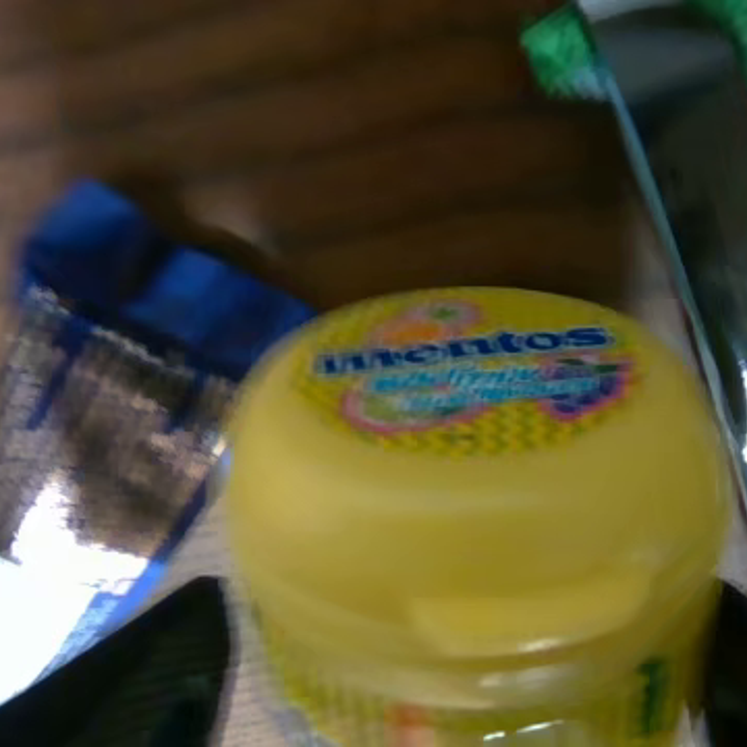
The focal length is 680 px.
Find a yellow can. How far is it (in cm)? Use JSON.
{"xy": [480, 478], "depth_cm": 6.0}
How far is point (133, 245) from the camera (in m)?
0.086
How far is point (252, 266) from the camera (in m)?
0.097
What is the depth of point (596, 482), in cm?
6.2
